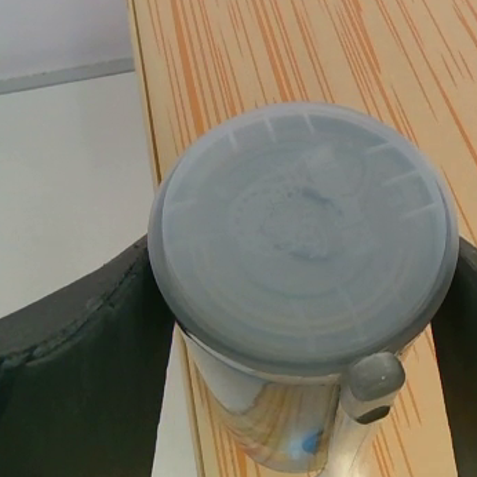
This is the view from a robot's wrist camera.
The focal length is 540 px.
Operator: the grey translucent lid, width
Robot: My estimate is 0.064 m.
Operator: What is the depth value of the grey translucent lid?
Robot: The grey translucent lid sits about 0.110 m away.
